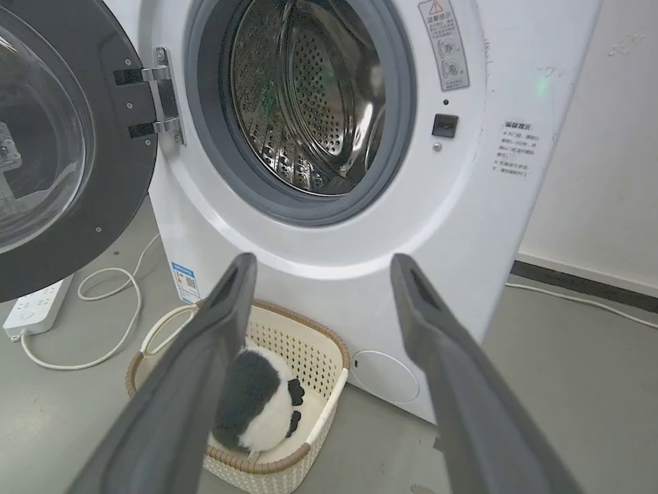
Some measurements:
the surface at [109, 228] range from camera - 50.4 centimeters.
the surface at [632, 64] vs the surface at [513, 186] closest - The surface at [513, 186].
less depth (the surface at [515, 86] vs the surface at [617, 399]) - The surface at [515, 86].
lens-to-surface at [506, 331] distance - 76.2 centimeters.
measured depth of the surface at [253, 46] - 52.9 centimeters.
